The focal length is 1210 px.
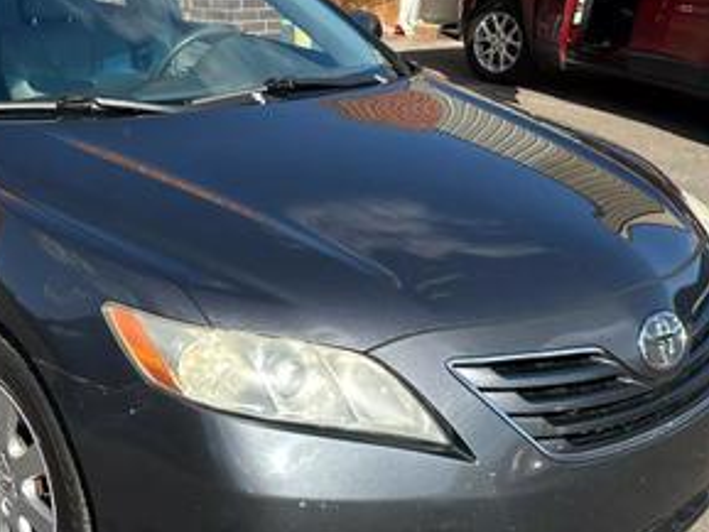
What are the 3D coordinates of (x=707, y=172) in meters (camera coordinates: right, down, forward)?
(2.22, -0.59, 8.05)

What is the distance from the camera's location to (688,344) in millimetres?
2662

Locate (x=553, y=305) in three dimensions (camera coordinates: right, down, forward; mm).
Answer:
(387, 78, 2449)

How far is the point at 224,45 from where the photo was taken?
12.0 ft

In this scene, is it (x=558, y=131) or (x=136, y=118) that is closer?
(x=136, y=118)

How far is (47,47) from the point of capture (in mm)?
3252

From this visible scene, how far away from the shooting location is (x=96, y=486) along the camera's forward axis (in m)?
2.33

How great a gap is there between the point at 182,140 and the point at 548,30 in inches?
288

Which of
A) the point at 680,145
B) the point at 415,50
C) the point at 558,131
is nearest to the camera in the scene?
the point at 558,131

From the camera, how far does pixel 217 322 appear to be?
2.23 meters

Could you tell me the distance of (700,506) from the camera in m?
2.81

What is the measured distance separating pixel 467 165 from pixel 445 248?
533 millimetres

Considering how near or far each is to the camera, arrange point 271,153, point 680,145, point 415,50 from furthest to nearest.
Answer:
point 415,50 → point 680,145 → point 271,153

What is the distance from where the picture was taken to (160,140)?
2887 mm

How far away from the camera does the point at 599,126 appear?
9277 millimetres

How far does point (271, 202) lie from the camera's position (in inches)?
103

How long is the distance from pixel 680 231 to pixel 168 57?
4.88 ft

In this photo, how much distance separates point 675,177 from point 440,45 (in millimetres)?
6815

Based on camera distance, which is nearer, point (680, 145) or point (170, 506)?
point (170, 506)

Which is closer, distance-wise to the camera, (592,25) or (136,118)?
(136,118)

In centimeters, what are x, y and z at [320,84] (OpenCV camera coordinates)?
(-10, -53, 356)

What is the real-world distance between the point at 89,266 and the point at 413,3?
1405 centimetres

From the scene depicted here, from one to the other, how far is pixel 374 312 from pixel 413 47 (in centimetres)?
1180
